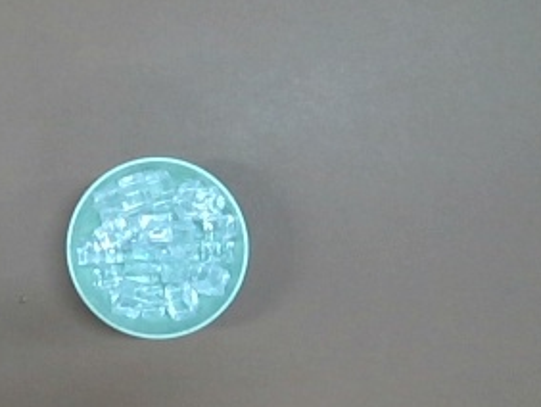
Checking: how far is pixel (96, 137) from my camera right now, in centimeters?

58.9 cm

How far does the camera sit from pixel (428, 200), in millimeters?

623 mm

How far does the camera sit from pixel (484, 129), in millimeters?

627 mm

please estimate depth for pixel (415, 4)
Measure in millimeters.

617 mm

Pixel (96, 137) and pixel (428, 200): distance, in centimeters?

27.1 cm

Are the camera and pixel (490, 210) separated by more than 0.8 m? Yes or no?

no

